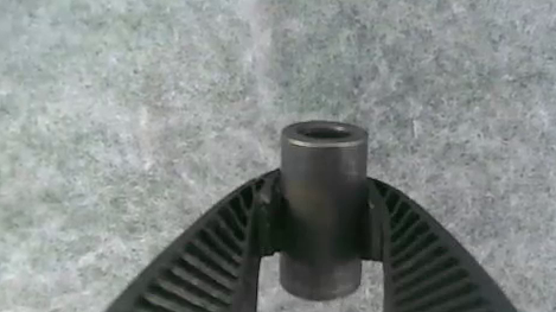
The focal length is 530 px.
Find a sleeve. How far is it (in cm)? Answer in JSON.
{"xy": [324, 177], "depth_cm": 11.8}
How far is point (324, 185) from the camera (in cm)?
11.8
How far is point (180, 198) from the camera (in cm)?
15.6
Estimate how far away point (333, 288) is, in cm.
12.2
